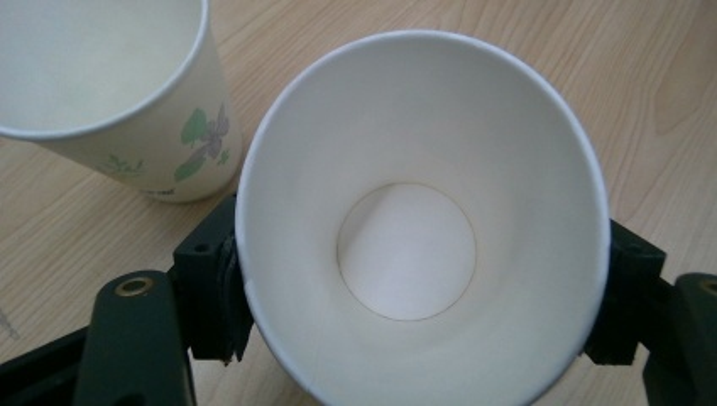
is the point at <168, 200> closer than 7cm to the camera
Write 1 for yes and 0 for no.
=> 0
Where along the depth axis is the point at <141, 210>, counting from the camera, in cm? Number only.
=> 16.1
In the actual world, the point at <168, 200> is how far from the point at <332, 249>, in cm? Number only.
=> 7.7
Taking depth into account, what's the distance between the point at <393, 90> and the point at <141, 210>, in cm? Number only.
=> 13.0
I'm trying to figure out if the point at <474, 312> or the point at <88, 295> is closer to the camera. Which?
=> point at <474, 312>
In terms of distance to the camera, which is greater: the point at <332, 249> or the point at <393, 90>?
=> point at <332, 249>
What's the range from the camera to the point at <455, 224>, in cm? Number only.
=> 13.1
Please give distance of the point at <88, 295> from the point at <455, 224>. Report lengths in cm. Number only.
=> 14.9
